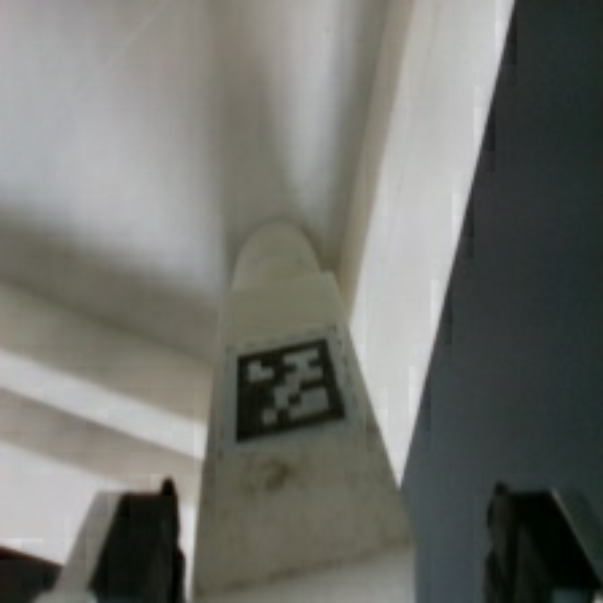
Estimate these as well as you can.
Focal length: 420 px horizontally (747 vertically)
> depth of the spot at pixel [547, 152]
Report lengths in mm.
Depth: 154 mm.
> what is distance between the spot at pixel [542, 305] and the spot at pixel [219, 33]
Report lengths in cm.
Roughly 13.2 cm.
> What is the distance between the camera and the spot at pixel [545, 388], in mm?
Close to 172 mm.
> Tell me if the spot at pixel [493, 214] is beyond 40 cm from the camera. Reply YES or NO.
NO
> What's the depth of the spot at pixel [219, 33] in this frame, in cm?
Somewhere near 13.4 cm.
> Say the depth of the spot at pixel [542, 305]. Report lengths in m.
I'd say 0.165 m.
